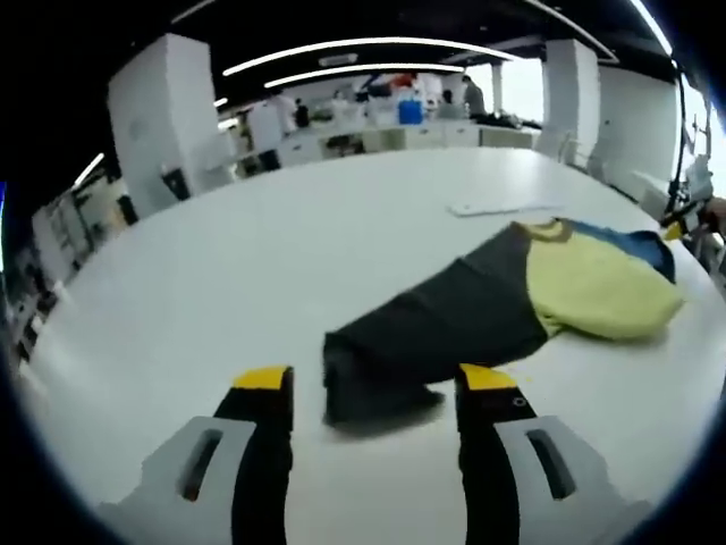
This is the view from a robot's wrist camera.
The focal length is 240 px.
viewer distance to pixel (558, 194): 44.4cm
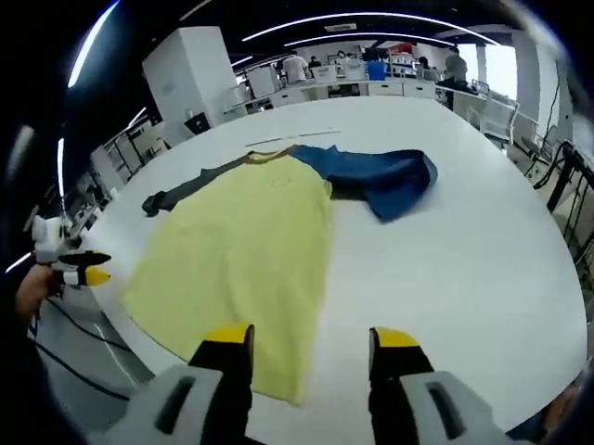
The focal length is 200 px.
viewer distance to pixel (234, 236): 25.2cm
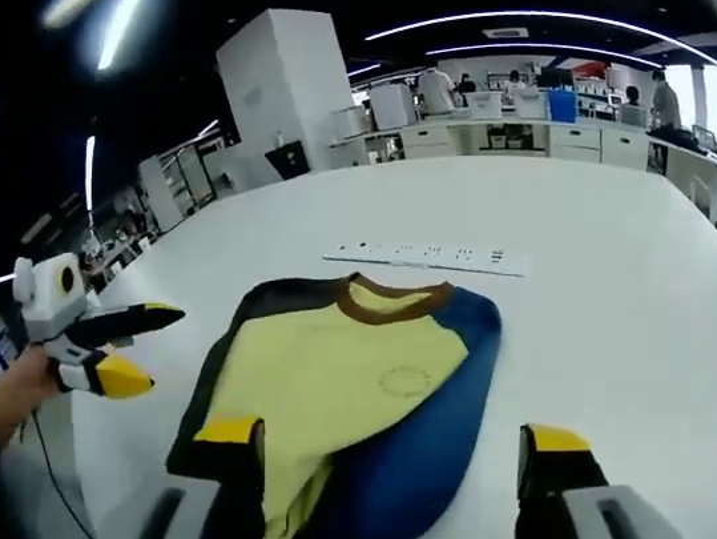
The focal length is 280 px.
viewer distance to pixel (448, 97): 335.1cm
